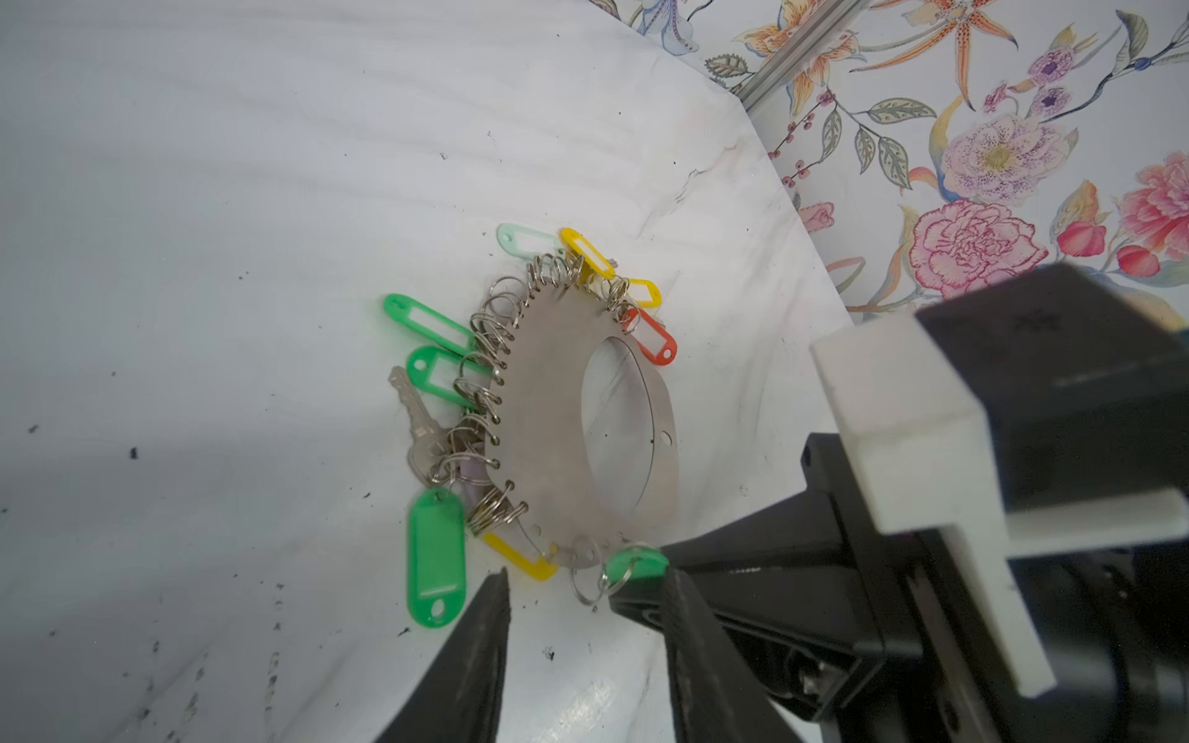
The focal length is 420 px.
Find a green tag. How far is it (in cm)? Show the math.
Location: (435, 519)
Edges: (409, 558), (464, 558)
Apparent span = 464 − 409 = 55 px
True span ≈ 2.2 cm
Depth = focal length × true span / apparent span = 420 × 2.2 / 55 = 16.8 cm
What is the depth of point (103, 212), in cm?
14.7
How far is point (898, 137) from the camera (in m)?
0.640
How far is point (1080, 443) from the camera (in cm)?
6.1
